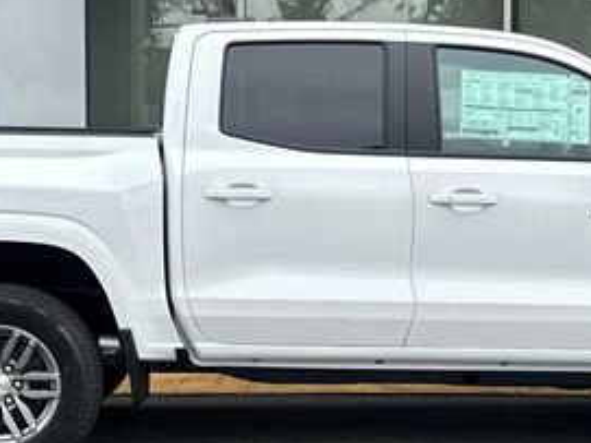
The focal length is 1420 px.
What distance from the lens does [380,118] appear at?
21.2 feet

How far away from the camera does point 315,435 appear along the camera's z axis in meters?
7.47

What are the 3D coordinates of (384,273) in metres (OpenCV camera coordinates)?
(0.40, 0.23, 6.32)

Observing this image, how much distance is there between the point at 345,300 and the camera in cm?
631

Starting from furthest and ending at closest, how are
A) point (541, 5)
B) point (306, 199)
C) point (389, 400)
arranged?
1. point (541, 5)
2. point (389, 400)
3. point (306, 199)

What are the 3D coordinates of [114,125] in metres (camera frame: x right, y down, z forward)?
(-1.57, -0.83, 12.55)

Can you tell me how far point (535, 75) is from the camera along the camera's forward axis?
6.50 m

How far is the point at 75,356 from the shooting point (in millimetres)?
6288

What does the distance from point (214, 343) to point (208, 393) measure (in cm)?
229

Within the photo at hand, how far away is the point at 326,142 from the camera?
21.1 feet

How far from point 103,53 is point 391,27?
651cm

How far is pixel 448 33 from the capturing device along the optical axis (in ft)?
21.4

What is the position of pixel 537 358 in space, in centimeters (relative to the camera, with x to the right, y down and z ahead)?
(109, 62, 634)

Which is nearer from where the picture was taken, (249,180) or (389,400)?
(249,180)

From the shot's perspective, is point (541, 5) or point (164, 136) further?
point (541, 5)

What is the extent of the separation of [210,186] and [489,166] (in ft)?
4.08

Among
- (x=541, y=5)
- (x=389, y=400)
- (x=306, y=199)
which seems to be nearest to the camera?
(x=306, y=199)

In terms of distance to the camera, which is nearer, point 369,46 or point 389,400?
point 369,46

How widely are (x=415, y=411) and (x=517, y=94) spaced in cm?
236

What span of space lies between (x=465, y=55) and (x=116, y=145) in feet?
5.37

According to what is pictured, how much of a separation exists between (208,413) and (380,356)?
198cm

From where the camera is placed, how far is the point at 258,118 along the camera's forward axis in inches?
255

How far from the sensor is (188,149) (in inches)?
252
